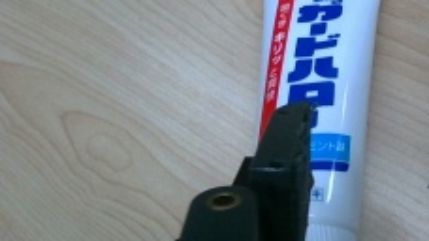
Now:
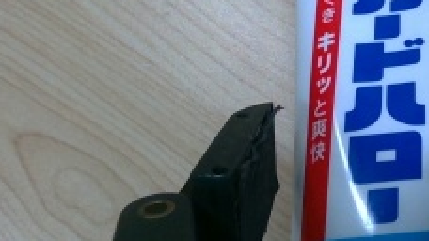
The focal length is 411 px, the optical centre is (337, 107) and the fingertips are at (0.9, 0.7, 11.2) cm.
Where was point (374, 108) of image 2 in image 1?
[307, 69]
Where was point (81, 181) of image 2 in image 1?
[108, 142]
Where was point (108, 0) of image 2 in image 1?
[136, 27]
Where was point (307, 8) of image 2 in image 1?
[269, 21]
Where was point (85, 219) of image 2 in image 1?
[108, 167]
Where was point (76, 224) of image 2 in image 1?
[100, 170]
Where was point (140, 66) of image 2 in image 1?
[156, 67]
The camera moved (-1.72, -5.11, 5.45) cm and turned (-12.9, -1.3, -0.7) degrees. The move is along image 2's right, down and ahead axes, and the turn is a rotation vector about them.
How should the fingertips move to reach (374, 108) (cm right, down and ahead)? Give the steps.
Same point in image 1: (307, 69)
Lens distortion: small
Corrected for the turn = (307, 69) rotated by (12.9, 1.3, 0.7) degrees = (316, -28)
Parallax in y = -28 - 108 = -136 px
Pixels from centre = -28 - 107 = -135 px
Depth = (focal length * move down - pixels from centre * move ahead) / parallax = (411 * (-5.11) - (-135) * 5.45) / (-136) = (-2100.21 - (-735.75)) / (-136) = -1364.46 / (-136) = 10.0 cm
Right of the camera = (x - centre x) * depth / focal length = (374 - 337) * 10.0 / 411 = 0.9 cm
Down from the camera = (y - centre y) * depth / focal length = (108 - 107) * 10.0 / 411 = 0.0 cm
From the fingertips = (right, down, depth) - fingertips = (0.9, 0.0, 10.0) - (0.9, 0.7, 11.2) = (0.0, -0.7, -1.2) cm
Is that point where the fingertips would close? yes
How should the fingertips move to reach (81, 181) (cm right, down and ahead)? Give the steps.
Same point in image 1: (108, 142)
Lens distortion: small
Corrected for the turn = (108, 142) rotated by (12.9, 1.3, 0.7) degrees = (119, 46)
Parallax in y = 46 - 181 = -135 px
Pixels from centre = 46 - 107 = -61 px
Depth = (focal length * move down - pixels from centre * move ahead) / parallax = (411 * (-5.11) - (-61) * 5.45) / (-135) = (-2100.21 - (-332.45)) / (-135) = -1767.76 / (-135) = 13.1 cm
Right of the camera = (x - centre x) * depth / focal length = (81 - 337) * 13.1 / 411 = -8.2 cm
Down from the camera = (y - centre y) * depth / focal length = (181 - 107) * 13.1 / 411 = 2.4 cm
From the fingertips = (right, down, depth) - fingertips = (-8.2, 2.4, 13.1) - (0.9, 0.7, 11.2) = (-9.1, 1.7, 1.9) cm
Is that point where the fingertips would close? no
